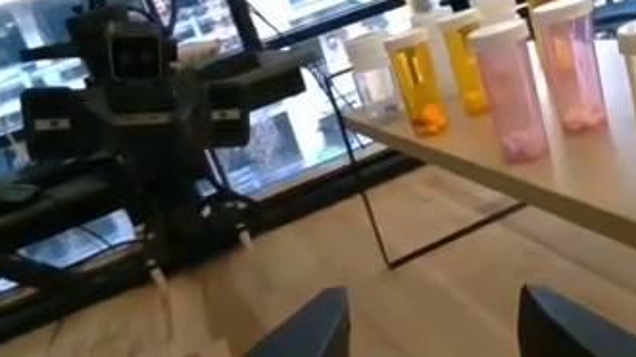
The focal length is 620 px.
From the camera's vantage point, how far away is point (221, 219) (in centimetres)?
75.2

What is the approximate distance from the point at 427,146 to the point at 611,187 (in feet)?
0.436

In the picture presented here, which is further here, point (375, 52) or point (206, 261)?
point (206, 261)

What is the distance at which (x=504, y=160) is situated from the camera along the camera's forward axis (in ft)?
0.966

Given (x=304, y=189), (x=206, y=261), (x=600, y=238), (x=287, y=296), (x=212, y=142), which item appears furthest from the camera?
(x=304, y=189)

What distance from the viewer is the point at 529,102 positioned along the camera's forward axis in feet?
0.921

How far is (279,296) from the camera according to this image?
0.574 metres

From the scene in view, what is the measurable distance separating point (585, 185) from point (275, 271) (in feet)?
1.408

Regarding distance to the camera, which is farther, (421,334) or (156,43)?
(156,43)

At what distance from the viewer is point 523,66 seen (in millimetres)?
275

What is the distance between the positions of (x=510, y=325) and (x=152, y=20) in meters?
0.422

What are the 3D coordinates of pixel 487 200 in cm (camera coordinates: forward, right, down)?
(62.4, 17.4, 2.3)

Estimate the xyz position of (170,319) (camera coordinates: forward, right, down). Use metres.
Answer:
(0.611, -0.140, 0.136)

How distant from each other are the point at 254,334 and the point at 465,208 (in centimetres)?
24.6

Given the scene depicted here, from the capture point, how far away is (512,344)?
39.4cm

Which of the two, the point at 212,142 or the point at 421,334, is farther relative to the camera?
the point at 212,142

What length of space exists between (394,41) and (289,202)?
0.457m

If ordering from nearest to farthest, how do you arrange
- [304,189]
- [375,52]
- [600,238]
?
1. [375,52]
2. [600,238]
3. [304,189]

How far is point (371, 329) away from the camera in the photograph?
470mm

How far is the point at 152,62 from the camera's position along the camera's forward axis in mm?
605

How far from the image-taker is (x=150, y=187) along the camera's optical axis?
2.393 ft

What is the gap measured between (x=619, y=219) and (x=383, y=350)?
0.838ft

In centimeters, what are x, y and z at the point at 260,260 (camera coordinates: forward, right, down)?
(67.6, -6.0, 8.8)
